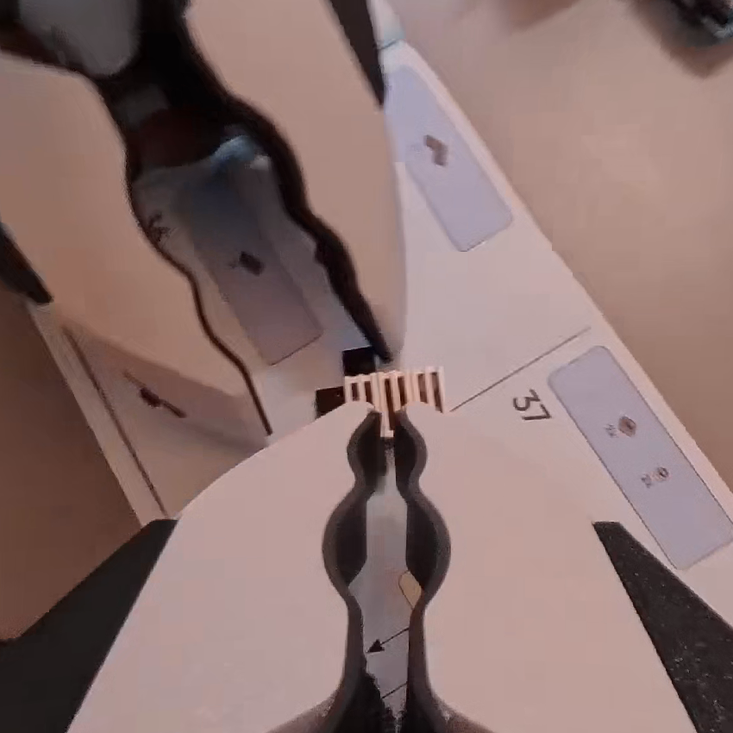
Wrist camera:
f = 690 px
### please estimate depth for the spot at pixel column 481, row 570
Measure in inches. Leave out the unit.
3.3

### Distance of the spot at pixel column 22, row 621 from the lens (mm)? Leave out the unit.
169

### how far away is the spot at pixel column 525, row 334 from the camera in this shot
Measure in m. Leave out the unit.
0.176

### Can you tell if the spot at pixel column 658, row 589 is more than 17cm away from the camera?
no

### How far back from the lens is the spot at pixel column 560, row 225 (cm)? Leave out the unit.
18.5

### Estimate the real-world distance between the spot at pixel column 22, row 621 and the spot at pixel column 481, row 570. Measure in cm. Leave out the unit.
13.6

